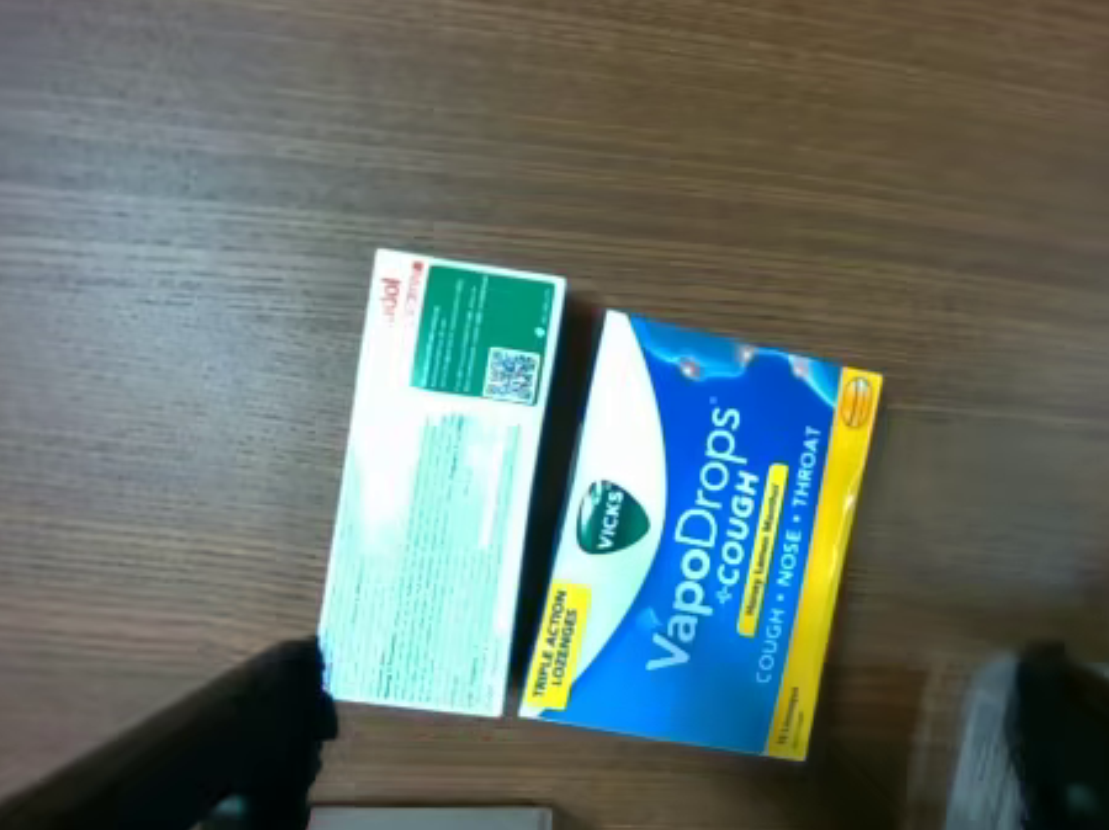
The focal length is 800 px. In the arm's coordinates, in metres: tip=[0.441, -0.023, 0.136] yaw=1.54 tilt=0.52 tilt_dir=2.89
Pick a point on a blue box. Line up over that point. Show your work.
Blue box: pixel (708, 545)
Spot straight below the gripper: (609, 548)
Offset right in the picture ≈ 0.027 m
Offset up in the picture ≈ 0.000 m
Picture right, in the arm's axes = (cos(yaw), sin(yaw)) = (cos(1.54), sin(1.54)) = (0.031, 1.000)
Picture up, in the arm's axes = (-sin(yaw), cos(yaw)) = (-1.000, 0.031)
Move = offset right × picture right + offset up × picture up = 0.027 × (0.031, 1.000) + 0.000 × (-1.000, 0.031) = (0.001, 0.027) m
Target = tip + move = (0.441, -0.023) + (0.001, 0.027) = (0.442, 0.004) m
Length of the move = √(0.001² + 0.027²) = 0.027 m
Lined up to begin with (within 0.02 m)? 0.027 ≥ 0.02, so no
